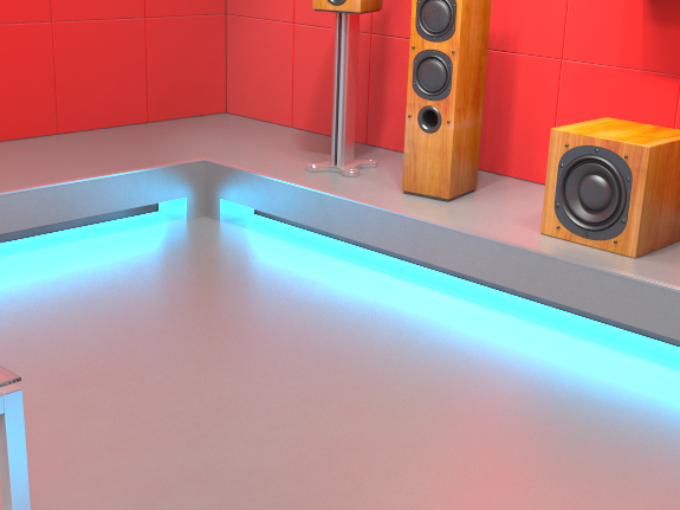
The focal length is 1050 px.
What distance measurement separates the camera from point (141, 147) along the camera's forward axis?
15.2ft

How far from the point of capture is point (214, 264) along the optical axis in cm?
390

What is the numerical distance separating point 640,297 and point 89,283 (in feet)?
6.07

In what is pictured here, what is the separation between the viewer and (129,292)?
141 inches

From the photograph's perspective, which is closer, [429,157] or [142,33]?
[429,157]

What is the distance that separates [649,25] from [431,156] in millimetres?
911

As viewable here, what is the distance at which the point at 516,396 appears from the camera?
2884mm

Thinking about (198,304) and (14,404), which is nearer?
(14,404)

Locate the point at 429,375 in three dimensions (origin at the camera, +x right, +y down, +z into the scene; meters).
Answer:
(0.26, 0.35, 3.00)

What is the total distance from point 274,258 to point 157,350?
971 millimetres

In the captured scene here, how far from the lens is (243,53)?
534 cm

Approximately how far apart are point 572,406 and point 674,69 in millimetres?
1511

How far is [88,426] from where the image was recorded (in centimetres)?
264

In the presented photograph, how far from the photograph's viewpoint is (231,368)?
118 inches

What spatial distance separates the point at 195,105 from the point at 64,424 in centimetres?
296

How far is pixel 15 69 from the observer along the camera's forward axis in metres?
4.61

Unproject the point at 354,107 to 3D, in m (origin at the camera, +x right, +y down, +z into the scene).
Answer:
(0.06, -0.60, 4.32)

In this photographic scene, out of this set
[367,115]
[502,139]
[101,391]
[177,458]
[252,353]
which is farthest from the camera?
[367,115]

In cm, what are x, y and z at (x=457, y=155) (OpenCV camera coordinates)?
(43, -37, 388)

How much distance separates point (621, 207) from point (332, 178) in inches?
51.3

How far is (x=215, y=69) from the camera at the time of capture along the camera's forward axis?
17.7ft

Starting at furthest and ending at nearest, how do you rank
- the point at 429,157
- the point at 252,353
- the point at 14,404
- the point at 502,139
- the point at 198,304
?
1. the point at 502,139
2. the point at 429,157
3. the point at 198,304
4. the point at 252,353
5. the point at 14,404
